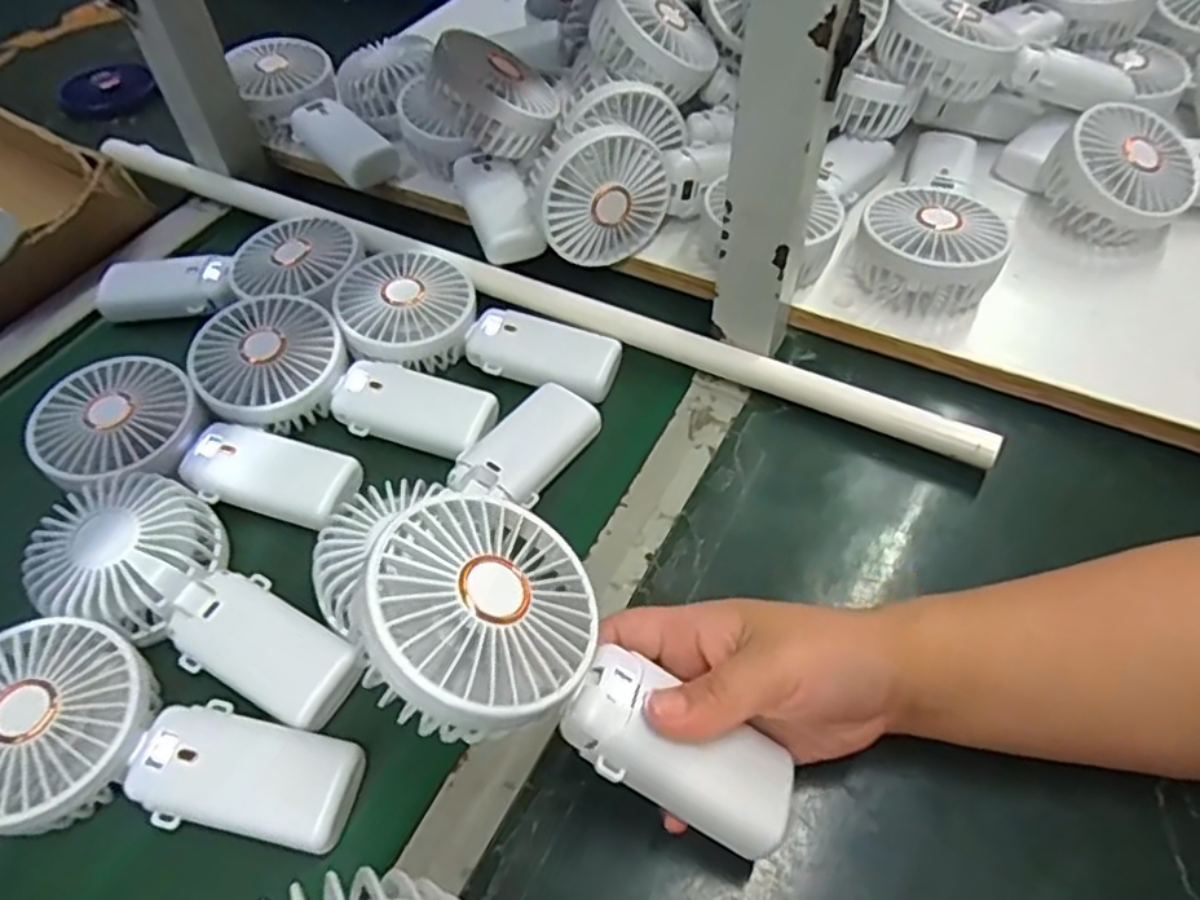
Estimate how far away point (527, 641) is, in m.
0.285
